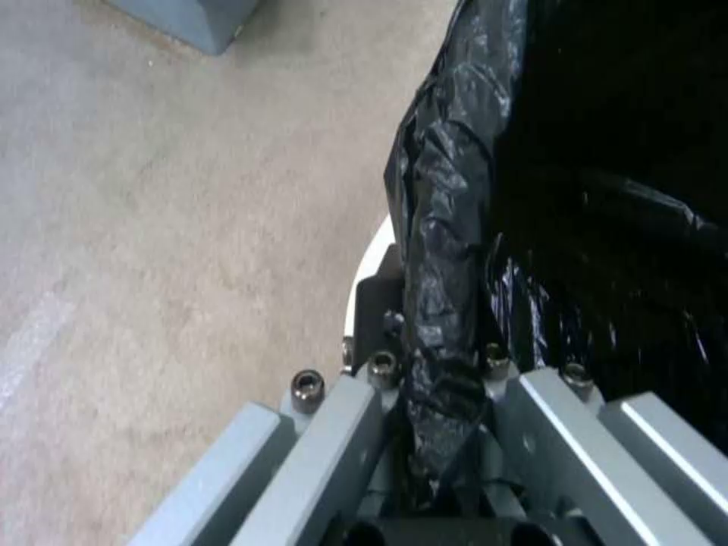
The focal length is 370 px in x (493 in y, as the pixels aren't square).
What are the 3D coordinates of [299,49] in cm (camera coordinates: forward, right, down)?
(65.6, -11.4, -30.3)

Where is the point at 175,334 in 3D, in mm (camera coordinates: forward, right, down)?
(465, -238, 53)

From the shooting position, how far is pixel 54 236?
501mm

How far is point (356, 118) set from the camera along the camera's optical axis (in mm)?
607

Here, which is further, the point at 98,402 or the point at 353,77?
the point at 353,77

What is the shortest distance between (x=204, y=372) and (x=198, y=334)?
1.59 inches

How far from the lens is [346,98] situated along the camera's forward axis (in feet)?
2.04

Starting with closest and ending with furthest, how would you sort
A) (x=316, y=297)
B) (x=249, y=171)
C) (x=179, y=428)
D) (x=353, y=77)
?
(x=179, y=428) → (x=316, y=297) → (x=249, y=171) → (x=353, y=77)

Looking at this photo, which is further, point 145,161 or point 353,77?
point 353,77

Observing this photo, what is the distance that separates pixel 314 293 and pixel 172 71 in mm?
396

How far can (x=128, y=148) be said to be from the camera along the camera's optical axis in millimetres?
560

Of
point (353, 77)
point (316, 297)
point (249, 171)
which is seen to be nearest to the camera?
point (316, 297)

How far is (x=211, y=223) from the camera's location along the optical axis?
1.724ft

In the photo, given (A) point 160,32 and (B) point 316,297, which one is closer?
(B) point 316,297

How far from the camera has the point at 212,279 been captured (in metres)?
0.49

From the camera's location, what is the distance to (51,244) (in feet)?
1.63

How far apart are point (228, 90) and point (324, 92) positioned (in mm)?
159

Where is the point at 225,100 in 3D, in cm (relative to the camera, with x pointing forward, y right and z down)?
(60.5, -22.7, -21.7)

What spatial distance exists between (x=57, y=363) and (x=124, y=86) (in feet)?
1.16

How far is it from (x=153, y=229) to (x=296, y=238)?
19.9cm

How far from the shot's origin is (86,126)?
1.871ft

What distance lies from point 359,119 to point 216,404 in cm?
38.8

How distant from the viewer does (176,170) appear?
553 millimetres
